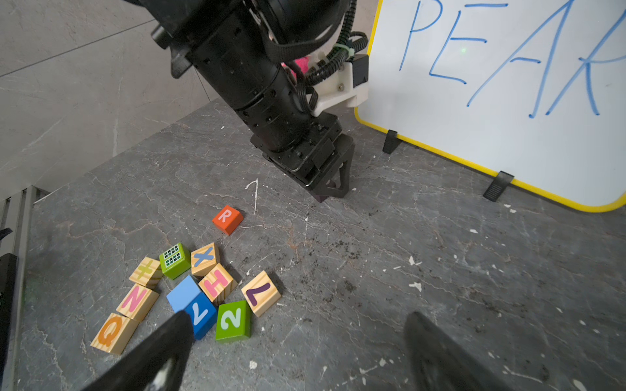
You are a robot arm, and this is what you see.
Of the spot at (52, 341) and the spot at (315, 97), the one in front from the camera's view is the spot at (315, 97).
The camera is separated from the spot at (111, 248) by 0.321 meters.
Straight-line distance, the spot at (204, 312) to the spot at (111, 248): 0.211 meters.
